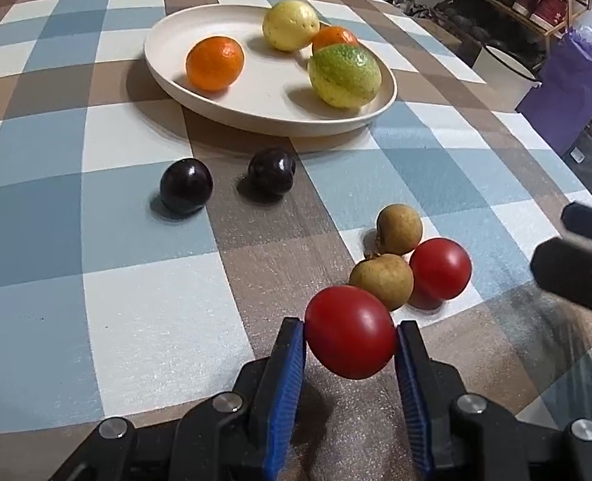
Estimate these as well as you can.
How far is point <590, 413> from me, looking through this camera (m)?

That's 0.160 m.

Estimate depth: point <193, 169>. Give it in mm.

About 175 mm from the camera.

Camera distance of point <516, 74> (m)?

Around 1.062 m.

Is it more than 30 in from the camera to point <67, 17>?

Nope

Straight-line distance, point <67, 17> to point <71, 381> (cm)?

Approximately 35.4 cm.

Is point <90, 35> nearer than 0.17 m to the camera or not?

Nope

